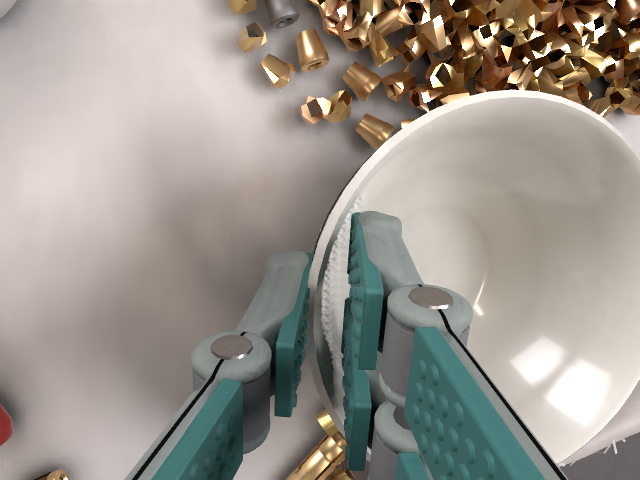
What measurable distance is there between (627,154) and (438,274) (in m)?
0.07

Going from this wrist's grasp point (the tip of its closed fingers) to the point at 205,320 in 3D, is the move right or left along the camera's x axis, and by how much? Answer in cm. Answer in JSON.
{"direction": "left", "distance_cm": 4.5}

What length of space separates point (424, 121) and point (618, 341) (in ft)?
0.34

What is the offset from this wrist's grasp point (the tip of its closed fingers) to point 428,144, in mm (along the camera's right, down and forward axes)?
(30, -47, 19)

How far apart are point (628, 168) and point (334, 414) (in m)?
0.11

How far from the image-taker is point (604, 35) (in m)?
0.20

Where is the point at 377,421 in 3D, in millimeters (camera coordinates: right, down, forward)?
(11, 35, 97)

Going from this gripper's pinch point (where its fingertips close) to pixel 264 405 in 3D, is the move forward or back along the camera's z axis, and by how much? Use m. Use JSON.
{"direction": "back", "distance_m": 0.035}

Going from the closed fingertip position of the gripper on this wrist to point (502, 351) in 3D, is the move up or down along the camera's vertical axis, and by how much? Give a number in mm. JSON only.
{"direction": "down", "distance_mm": 22}

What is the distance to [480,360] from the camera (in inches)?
7.20

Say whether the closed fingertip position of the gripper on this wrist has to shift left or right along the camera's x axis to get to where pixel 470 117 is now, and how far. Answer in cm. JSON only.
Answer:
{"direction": "right", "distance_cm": 3.8}

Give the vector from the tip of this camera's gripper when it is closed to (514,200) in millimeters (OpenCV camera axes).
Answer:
(66, -32, 46)

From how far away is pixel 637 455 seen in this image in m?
0.86

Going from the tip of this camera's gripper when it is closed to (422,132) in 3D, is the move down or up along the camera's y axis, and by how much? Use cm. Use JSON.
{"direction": "up", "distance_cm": 4.5}

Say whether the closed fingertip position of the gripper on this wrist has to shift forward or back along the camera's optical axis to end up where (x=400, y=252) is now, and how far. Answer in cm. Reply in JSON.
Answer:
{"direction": "back", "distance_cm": 1.9}

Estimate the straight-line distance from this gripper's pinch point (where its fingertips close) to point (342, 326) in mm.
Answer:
32

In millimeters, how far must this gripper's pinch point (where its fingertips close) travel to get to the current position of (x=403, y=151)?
49

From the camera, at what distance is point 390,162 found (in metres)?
0.14

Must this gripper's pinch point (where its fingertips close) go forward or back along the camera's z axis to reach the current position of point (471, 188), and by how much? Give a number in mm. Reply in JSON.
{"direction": "forward", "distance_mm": 45}

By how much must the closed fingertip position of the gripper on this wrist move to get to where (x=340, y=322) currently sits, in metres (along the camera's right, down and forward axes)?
(0.004, 0.008, 0.030)
